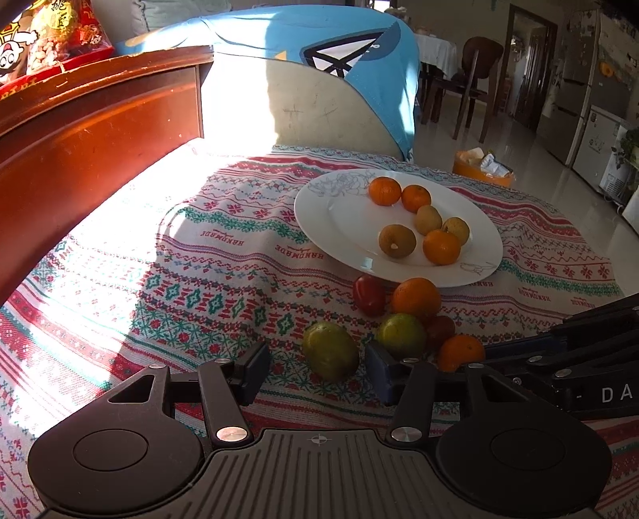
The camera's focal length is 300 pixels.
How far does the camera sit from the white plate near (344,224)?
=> Roughly 10.4 inches
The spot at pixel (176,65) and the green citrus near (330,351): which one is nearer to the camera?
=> The green citrus near (330,351)
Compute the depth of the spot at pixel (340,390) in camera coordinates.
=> Roughly 6.1 inches
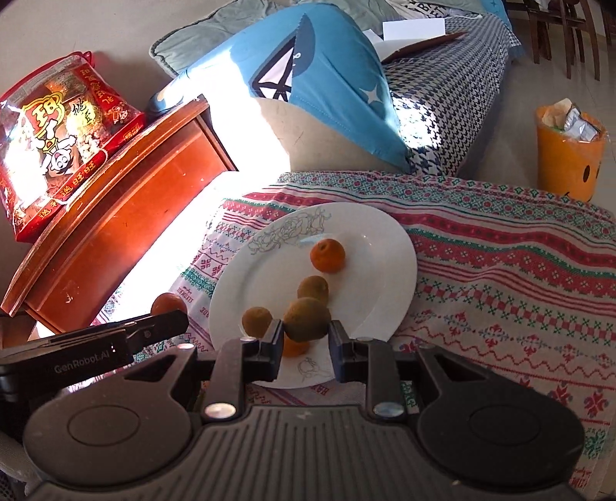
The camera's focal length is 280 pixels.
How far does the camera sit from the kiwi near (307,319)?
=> Roughly 5.6 inches
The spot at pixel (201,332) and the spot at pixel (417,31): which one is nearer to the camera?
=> The spot at pixel (201,332)
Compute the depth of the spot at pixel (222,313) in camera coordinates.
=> Roughly 10.8 inches
